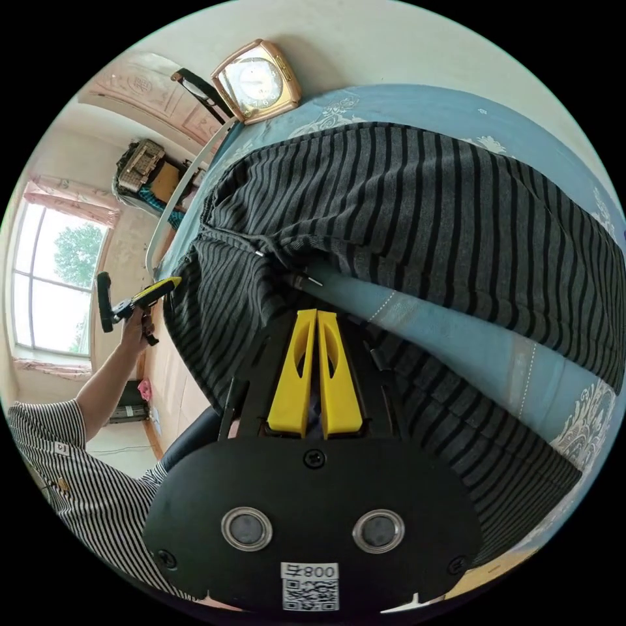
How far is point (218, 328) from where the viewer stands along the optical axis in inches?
13.64

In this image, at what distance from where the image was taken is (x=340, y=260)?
224 millimetres

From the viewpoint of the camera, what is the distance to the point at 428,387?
172mm

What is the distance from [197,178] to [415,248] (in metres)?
2.328

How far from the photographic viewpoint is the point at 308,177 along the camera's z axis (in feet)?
1.000

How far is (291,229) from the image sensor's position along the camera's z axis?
281mm

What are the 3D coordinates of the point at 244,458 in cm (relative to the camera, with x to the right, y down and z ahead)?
(-2.2, 4.3, 4.4)

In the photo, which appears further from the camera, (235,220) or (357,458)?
(235,220)

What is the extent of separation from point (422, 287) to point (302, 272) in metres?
0.172

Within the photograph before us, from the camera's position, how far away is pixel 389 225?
221 millimetres

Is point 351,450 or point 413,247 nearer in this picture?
point 351,450

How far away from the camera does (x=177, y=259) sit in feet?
1.867

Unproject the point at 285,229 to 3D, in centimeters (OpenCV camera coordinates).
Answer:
(-5.2, -15.5, 29.1)

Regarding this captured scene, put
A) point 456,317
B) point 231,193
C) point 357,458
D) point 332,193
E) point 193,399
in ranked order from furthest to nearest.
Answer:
1. point 193,399
2. point 231,193
3. point 332,193
4. point 456,317
5. point 357,458

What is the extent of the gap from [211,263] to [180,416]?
2.186m

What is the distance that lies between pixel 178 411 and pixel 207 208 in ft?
7.362

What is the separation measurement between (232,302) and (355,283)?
0.237 meters

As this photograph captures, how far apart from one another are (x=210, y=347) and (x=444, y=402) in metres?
0.416

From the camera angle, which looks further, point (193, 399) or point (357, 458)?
point (193, 399)

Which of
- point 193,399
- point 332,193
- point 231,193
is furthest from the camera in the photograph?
point 193,399

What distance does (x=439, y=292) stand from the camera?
0.565 ft

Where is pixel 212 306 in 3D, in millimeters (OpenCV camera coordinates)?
(-229, -27, 368)

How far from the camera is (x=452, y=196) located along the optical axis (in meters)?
0.179
